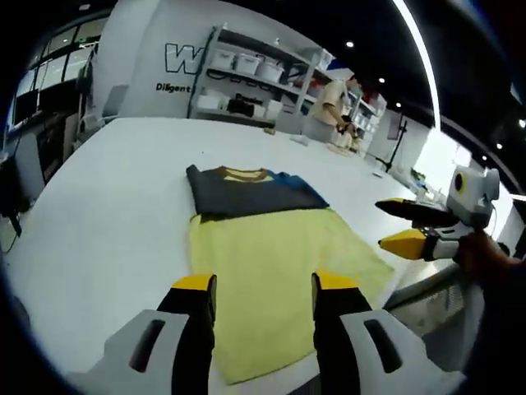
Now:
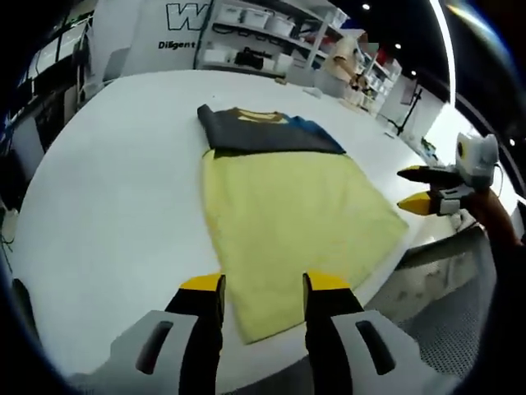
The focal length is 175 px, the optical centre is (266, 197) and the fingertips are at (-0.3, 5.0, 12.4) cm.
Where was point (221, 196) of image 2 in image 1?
[207, 262]
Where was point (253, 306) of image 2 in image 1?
[235, 355]
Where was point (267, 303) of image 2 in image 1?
[249, 353]
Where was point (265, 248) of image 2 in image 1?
[247, 308]
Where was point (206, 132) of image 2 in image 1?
[193, 195]
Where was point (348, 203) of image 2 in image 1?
[333, 258]
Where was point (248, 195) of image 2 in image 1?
[231, 260]
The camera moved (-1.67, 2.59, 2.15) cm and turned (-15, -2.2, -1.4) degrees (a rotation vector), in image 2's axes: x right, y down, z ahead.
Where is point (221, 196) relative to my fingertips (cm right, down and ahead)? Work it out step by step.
In image 1: (207, 262)
Lens distortion: too large to triangulate
Estimated depth ~ 20.6 cm
Right of the camera ~ -5.5 cm
Down from the camera ~ -0.1 cm
From the fingertips = (right, down, depth) - fingertips = (-5.5, -0.1, 20.6) - (-0.3, 5.0, 12.4) = (-5.2, -5.1, 8.2) cm
If I closed now, would that point be between the fingertips? no
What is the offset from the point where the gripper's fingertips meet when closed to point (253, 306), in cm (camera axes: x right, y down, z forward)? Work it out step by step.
In image 1: (235, 355)
Lens distortion: too large to triangulate
Estimated depth ~ 13.2 cm
Right of the camera ~ -1.2 cm
Down from the camera ~ 9.6 cm
From the fingertips = (right, down, depth) - fingertips = (-1.2, 9.6, 13.2) - (-0.3, 5.0, 12.4) = (-0.9, 4.6, 0.8) cm
If I closed now, would that point be between the fingertips? no
